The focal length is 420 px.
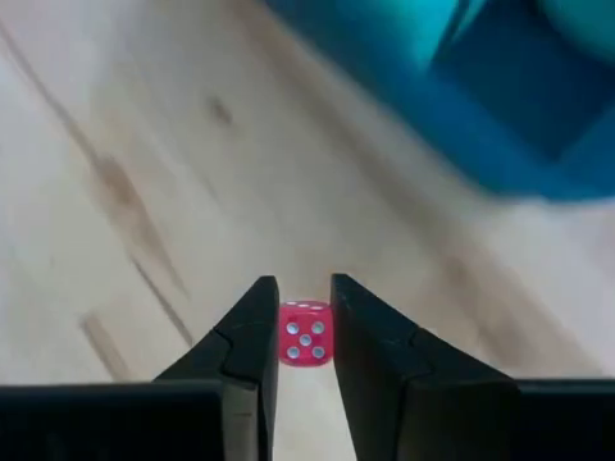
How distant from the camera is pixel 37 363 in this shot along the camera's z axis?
0.681 ft

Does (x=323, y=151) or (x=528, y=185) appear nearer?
(x=528, y=185)

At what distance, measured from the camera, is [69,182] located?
0.708 ft

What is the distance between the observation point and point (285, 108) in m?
0.21

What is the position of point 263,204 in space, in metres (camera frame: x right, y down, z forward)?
(-0.023, -0.013, 0.208)

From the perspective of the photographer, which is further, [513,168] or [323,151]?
[323,151]

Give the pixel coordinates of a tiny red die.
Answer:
(306, 334)

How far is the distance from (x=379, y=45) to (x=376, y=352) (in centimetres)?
12.2

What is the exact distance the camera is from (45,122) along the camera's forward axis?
0.22 m

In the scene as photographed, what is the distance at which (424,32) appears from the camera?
15.1cm

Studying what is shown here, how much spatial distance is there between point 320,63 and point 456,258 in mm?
117

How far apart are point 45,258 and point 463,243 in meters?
0.21

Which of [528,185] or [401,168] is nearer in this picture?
[528,185]

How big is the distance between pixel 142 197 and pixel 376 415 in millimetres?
178

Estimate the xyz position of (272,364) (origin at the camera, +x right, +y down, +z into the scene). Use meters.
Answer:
(-0.006, 0.024, 0.075)

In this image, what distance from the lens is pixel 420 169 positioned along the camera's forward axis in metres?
0.20

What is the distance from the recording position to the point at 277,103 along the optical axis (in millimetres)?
212

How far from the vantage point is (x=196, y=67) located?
21.7cm
